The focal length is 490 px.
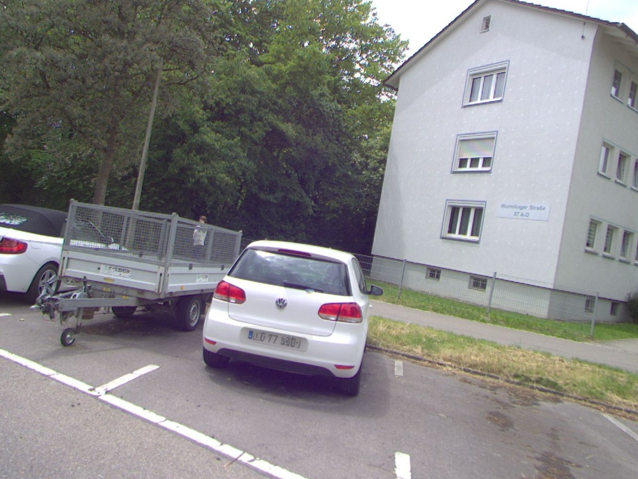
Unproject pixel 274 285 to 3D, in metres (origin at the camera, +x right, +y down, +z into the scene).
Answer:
(-0.45, 0.44, 4.87)

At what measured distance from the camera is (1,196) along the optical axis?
24468 mm

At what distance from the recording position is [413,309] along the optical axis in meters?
13.3

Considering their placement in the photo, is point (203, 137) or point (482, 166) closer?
point (203, 137)

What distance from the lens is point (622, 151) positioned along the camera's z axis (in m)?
17.7

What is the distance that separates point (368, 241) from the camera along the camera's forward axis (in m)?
27.7

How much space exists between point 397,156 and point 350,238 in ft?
19.2

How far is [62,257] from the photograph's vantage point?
6.02 metres

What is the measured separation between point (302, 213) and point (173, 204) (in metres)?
6.43

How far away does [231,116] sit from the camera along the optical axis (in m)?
19.9

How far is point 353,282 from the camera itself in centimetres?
507

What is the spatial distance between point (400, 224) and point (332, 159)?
4.34 meters

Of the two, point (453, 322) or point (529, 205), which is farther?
point (529, 205)

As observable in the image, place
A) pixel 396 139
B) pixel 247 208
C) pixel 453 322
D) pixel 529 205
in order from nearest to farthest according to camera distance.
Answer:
pixel 453 322
pixel 529 205
pixel 247 208
pixel 396 139

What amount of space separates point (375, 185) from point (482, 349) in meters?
17.1

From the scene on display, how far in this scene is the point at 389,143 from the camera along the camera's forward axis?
25995 millimetres

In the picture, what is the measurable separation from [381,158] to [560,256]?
11454 millimetres

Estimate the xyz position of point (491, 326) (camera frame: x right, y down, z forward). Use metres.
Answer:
(4.27, 2.08, 12.23)

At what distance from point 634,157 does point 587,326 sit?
722 cm

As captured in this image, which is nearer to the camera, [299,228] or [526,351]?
[526,351]

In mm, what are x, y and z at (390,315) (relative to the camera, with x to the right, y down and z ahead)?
(1663, 1719, 11483)

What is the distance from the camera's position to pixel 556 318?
1636 centimetres

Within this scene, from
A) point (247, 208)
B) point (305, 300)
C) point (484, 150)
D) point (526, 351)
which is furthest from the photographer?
point (247, 208)
